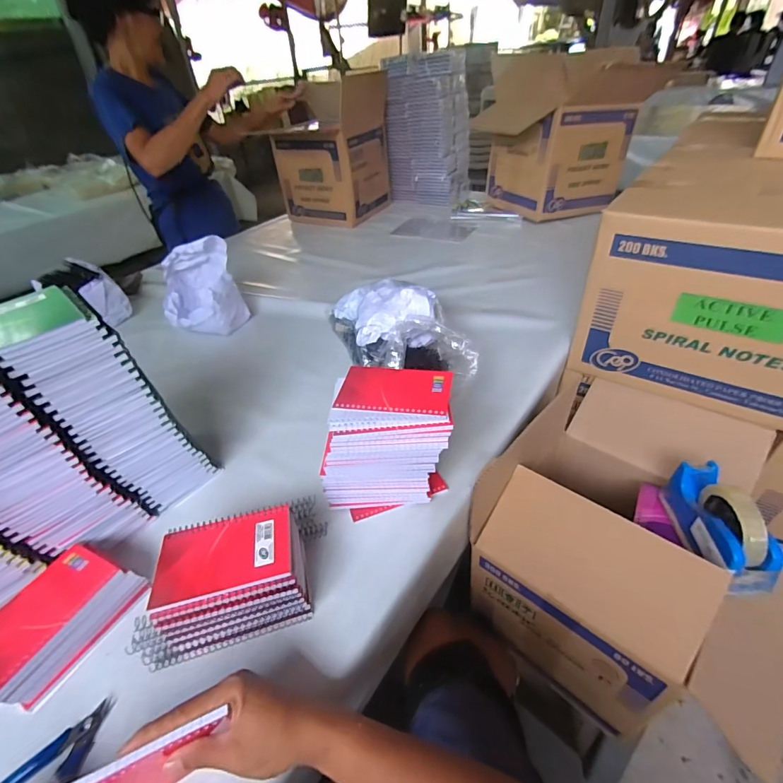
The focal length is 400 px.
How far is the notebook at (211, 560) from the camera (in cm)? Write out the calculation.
Opposite edges: (152, 579), (292, 545)
True span: about 14.6 cm
Span in the image = sqrt((292 - 152)^2 + (579 - 545)^2) = 144 px
Depth = focal length * true span / span in the image = 400 * 14.6 / 144 = 40.6 cm
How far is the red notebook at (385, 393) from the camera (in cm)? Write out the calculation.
Opposite edges: (340, 388), (450, 395)
True span: about 13.1 cm
Span in the image = sqrt((450 - 340)^2 + (395 - 388)^2) = 110 px
Depth = focal length * true span / span in the image = 400 * 13.1 / 110 = 47.6 cm
